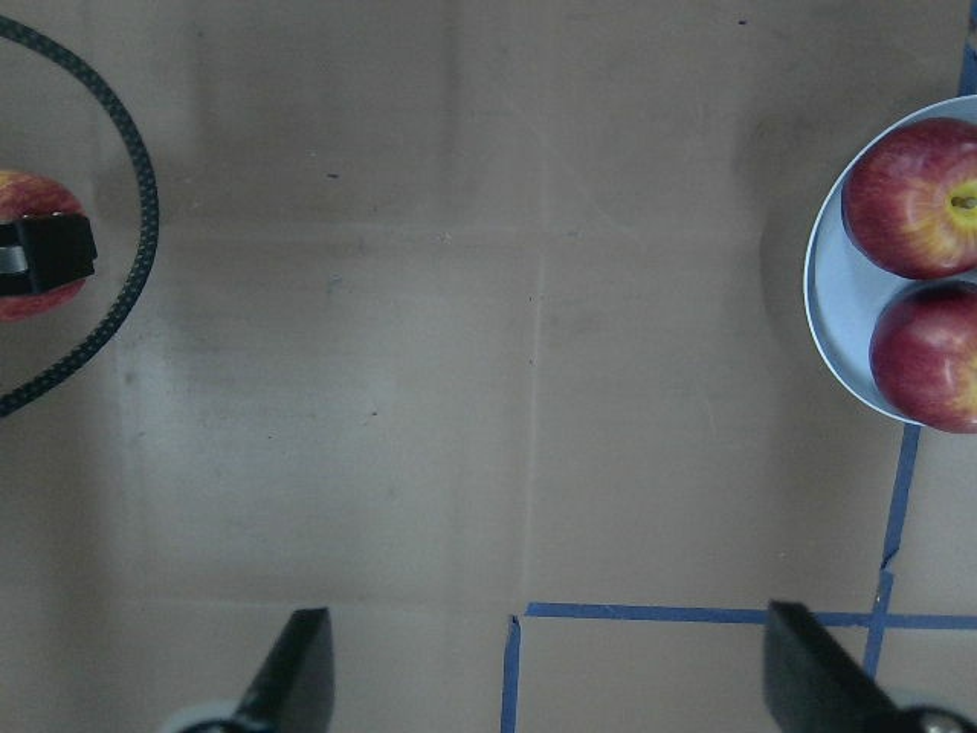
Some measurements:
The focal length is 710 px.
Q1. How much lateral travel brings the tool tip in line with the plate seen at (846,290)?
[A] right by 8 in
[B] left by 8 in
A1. A

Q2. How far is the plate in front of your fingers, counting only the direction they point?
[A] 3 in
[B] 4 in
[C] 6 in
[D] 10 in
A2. D

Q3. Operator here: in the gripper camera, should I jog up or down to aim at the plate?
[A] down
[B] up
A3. B

